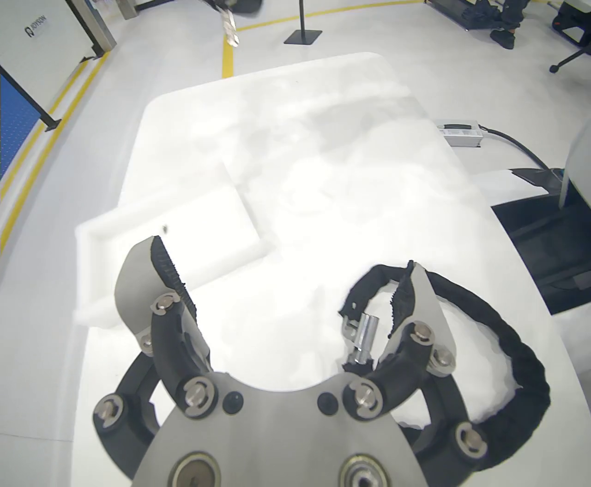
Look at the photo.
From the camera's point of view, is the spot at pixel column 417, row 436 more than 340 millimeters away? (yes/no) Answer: no
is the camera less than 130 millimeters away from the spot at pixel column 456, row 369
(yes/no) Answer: no
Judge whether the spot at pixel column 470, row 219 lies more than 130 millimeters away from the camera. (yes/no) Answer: yes
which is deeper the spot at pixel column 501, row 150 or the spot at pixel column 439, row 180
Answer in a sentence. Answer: Comparing the spot at pixel column 439, row 180 and the spot at pixel column 501, row 150, the more distant object is the spot at pixel column 501, row 150.
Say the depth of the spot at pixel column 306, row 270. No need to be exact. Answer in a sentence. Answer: By my estimate, the spot at pixel column 306, row 270 is 299 millimeters from the camera.
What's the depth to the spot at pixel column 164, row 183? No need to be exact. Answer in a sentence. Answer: The camera is separated from the spot at pixel column 164, row 183 by 409 millimeters.
